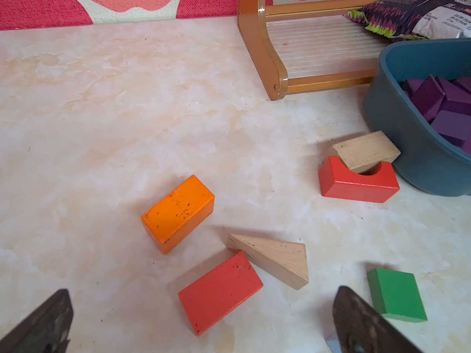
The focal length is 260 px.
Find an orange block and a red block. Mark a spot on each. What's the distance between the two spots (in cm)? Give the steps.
Orange block: at (184, 208), depth ≈ 21.8 cm
Red block: at (210, 298), depth ≈ 19.2 cm
Gap across the image ≈ 6.1 cm
Depth gap = 21.8 - 19.2 = 2.6 cm
Distance = √(gap across the image² + depth gap²) = √(6.1² + 2.6²) = 6.6 cm
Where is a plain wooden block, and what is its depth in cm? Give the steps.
Position in the image: (361, 152)
Edges: (362, 136), (373, 167)
Apparent size = √((373 - 362)² + (167 - 136)²) = 33 px
Actual size ≈ 3.2 cm
Depth = focal length · actual size / apparent size = 260 · 3.2 / 33 = 25.2 cm
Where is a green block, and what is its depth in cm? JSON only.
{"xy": [395, 291], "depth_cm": 19.5}
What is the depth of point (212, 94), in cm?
33.9
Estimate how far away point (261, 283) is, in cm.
19.8
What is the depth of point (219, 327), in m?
0.195
